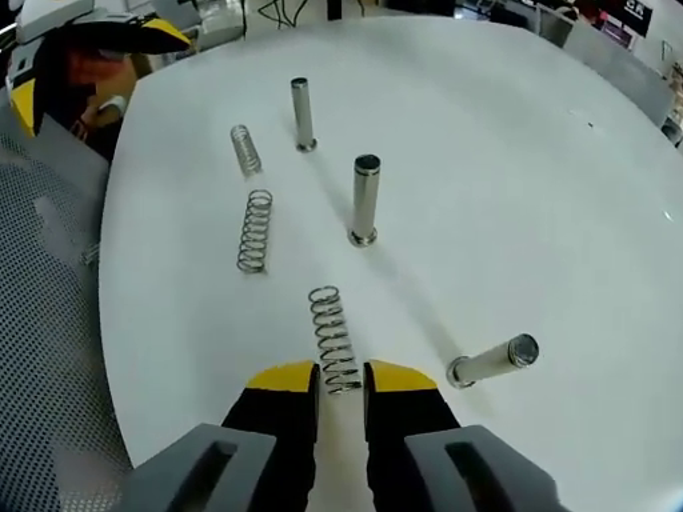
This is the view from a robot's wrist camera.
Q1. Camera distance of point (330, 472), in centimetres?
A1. Around 10.1 centimetres.

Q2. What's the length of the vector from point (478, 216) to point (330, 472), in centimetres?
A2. roughly 17.3 centimetres

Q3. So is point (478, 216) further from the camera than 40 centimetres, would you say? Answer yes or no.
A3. no

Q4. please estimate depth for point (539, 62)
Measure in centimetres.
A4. 39.8 centimetres, roughly.

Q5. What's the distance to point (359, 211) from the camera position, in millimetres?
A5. Point (359, 211) sits about 140 millimetres away.

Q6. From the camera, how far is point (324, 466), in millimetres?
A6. Estimated at 103 millimetres.

